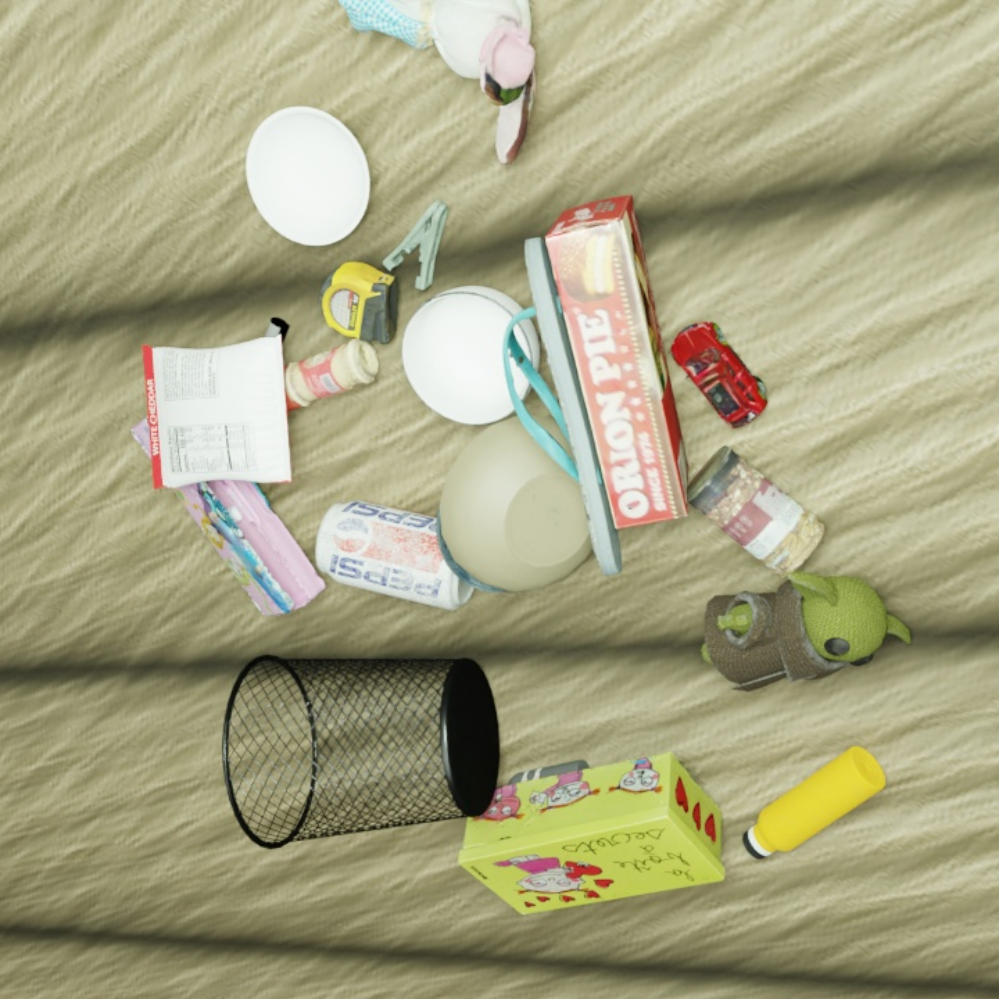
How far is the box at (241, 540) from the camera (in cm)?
120.9
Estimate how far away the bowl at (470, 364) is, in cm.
105.2
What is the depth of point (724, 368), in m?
0.992
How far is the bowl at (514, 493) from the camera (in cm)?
105.1
